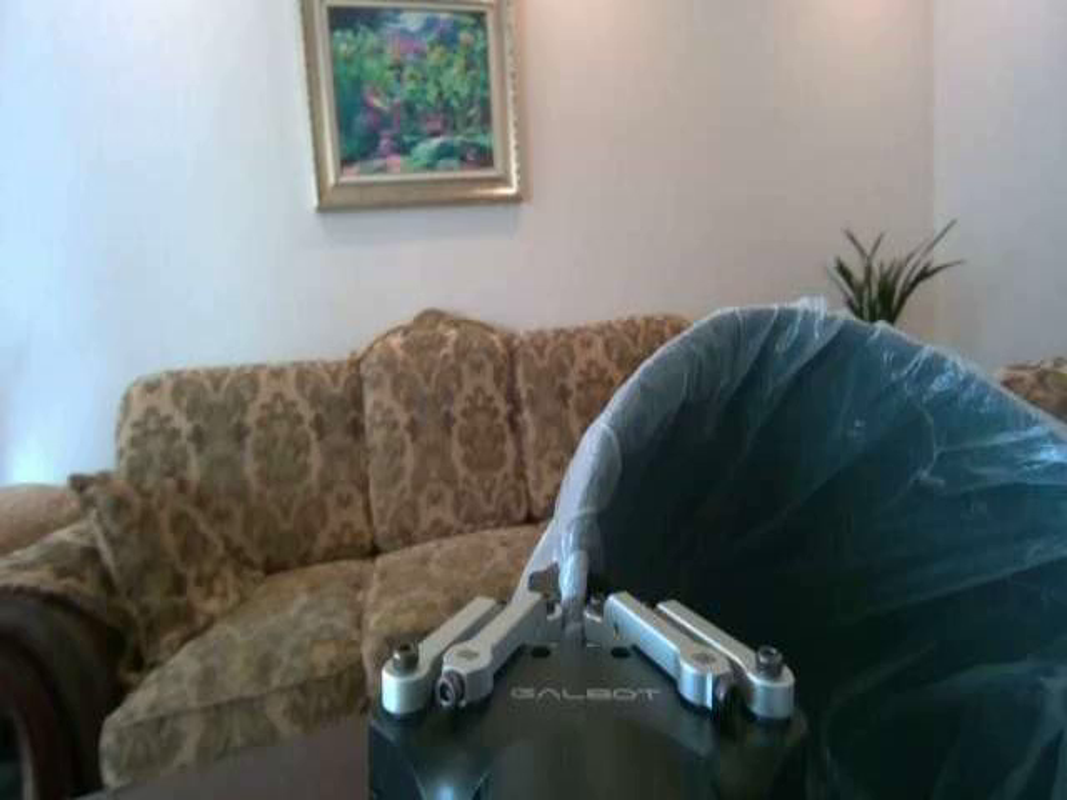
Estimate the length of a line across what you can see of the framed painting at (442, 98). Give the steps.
Actual size ~ 79.2 cm
Edges: (310, 106), (517, 95)
Size in pixels = sqrt((517 - 310)**2 + (106 - 95)**2) = 207 px
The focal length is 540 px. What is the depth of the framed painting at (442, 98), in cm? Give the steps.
Depth = focal length * actual size / size in pixels = 540 * 79.2 / 207 = 206.6 cm
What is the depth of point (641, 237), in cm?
241.4
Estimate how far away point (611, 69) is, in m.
2.339
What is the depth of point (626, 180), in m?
2.384
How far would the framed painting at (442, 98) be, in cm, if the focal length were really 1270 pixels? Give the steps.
Depth = focal length * actual size / size in pixels = 1270 * 79.2 / 207 = 485.9 cm
